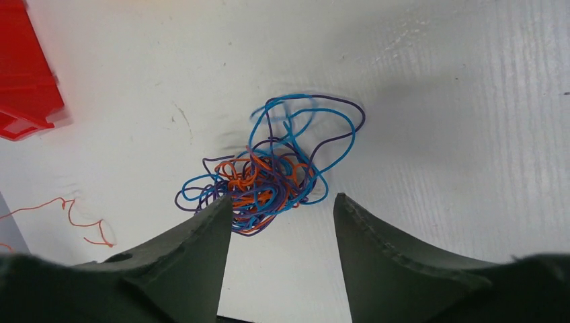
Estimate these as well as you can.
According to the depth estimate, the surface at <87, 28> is 30.8 cm from the camera.
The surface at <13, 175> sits 54.2 cm from the camera.
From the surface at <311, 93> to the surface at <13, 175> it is 63.2 cm.
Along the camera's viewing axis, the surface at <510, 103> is 15.4 cm out.
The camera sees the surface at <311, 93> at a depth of 20.7 cm.
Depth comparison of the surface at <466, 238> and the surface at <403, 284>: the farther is the surface at <466, 238>.
